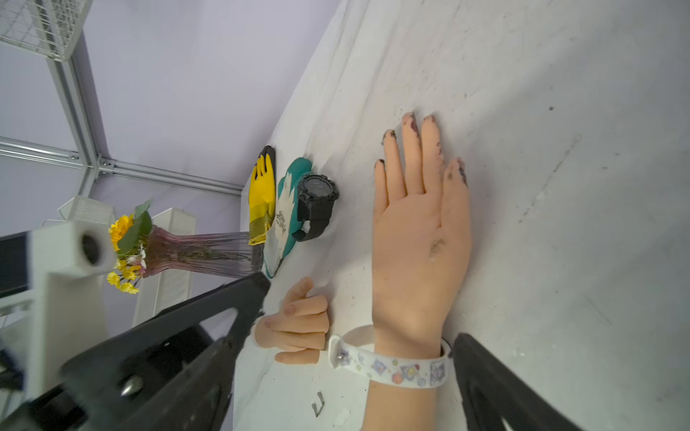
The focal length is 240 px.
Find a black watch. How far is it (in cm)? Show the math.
Location: (317, 198)
Edge pixels: (312, 238), (320, 175)
Apparent size = sqrt((320 - 312)**2 + (238 - 175)**2) = 64 px
Actual size ~ 8.3 cm
Distance from the camera = focal length * actual size / apparent size = 240 * 8.3 / 64 = 31.1 cm
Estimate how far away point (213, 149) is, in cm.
70.3
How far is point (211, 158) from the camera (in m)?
0.74
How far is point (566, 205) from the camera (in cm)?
13.7
